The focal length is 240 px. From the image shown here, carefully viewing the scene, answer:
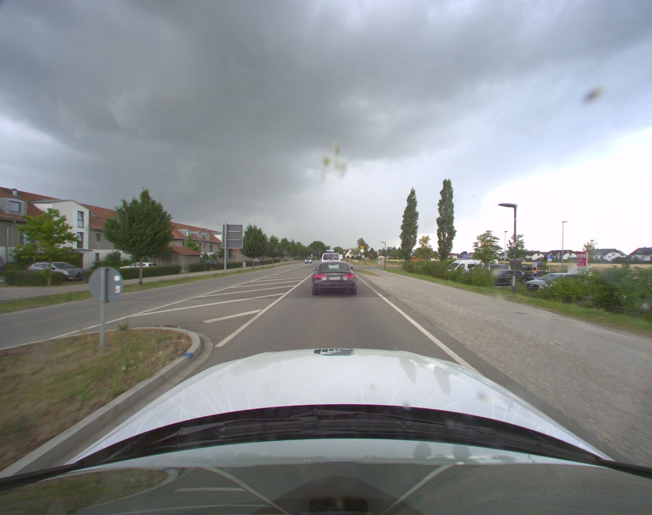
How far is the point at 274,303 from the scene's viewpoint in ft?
26.1

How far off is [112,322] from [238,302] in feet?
10.9

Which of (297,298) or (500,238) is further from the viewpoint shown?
(500,238)

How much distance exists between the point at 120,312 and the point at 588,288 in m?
17.5

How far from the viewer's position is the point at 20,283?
19470 millimetres

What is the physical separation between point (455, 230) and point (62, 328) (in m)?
51.4

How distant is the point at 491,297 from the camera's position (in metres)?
10.6

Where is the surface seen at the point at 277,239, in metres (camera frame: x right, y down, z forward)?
(-11.84, -3.58, 54.13)

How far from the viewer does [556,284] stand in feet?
37.2

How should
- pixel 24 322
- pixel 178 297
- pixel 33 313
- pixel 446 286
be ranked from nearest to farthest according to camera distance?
1. pixel 24 322
2. pixel 33 313
3. pixel 178 297
4. pixel 446 286

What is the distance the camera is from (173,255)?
34174mm

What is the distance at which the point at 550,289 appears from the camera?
42.5ft

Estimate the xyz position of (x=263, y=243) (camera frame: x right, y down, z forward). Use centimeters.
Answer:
(-1120, -201, 4066)

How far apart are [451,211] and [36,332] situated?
169 ft

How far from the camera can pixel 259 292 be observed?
10.8 m

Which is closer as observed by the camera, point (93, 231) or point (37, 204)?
point (37, 204)

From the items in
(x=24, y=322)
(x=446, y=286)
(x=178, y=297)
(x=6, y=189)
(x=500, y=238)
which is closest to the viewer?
(x=24, y=322)

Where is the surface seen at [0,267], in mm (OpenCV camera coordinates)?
(-29854, 1030, 22033)

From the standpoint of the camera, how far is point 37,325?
5754mm

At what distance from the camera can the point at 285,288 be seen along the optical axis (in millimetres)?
12020

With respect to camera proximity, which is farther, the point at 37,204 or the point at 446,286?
the point at 37,204

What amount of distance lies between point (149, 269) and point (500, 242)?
3359 centimetres

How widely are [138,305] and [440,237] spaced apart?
48496mm
